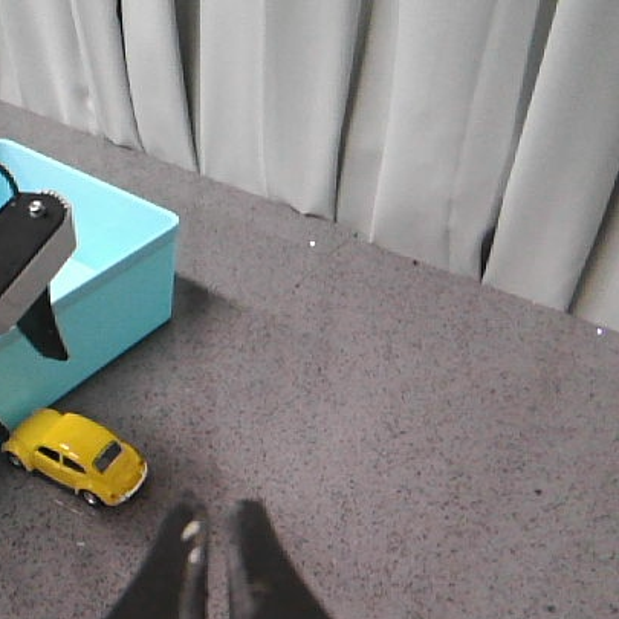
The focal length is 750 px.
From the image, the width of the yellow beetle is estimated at 48 mm.
